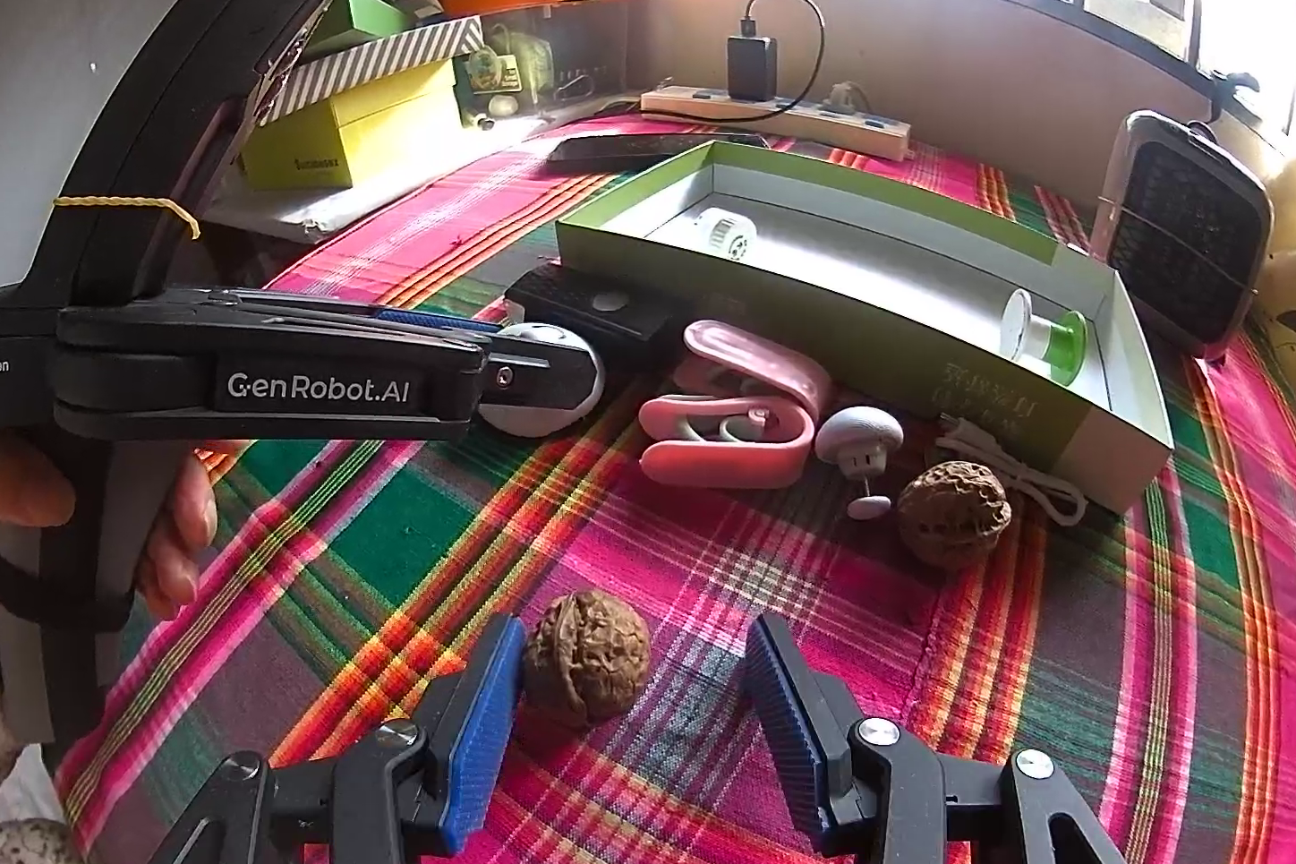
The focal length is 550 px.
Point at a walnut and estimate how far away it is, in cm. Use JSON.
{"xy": [588, 653], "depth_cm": 10.4}
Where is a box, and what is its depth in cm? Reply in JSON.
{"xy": [349, 135], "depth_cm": 36.5}
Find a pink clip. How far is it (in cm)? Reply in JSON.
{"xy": [732, 434], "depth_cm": 15.3}
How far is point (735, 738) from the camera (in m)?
0.112
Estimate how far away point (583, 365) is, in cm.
16.0
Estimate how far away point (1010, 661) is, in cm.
11.5
